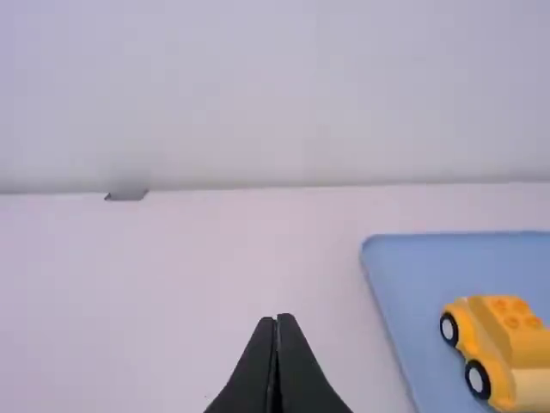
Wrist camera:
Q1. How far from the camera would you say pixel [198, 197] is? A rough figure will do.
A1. 55 centimetres

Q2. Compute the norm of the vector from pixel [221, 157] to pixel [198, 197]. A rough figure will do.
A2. 8 centimetres

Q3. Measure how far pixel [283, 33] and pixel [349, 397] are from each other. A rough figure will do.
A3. 45 centimetres

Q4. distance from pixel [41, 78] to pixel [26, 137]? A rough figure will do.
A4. 11 centimetres

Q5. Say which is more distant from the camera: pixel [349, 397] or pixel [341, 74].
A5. Pixel [341, 74]

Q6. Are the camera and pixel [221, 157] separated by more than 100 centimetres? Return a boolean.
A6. False

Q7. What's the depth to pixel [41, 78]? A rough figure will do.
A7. 50 centimetres

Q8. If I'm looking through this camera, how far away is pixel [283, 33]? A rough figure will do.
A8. 47 centimetres

